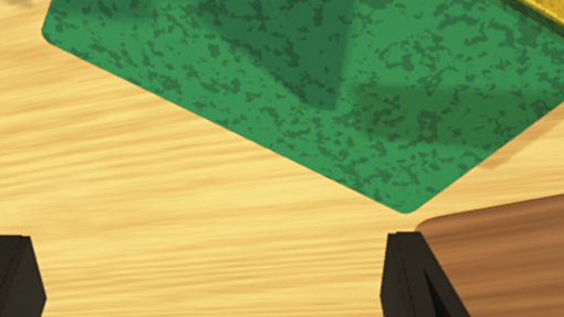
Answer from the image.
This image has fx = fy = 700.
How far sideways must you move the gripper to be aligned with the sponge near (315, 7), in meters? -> Right: 0.022 m.
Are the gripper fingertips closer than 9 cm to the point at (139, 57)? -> Yep.
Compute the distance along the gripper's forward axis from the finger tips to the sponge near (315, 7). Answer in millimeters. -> 45 mm.
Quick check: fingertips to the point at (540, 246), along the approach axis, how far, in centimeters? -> 7.9 cm.
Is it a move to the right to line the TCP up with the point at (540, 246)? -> Yep.
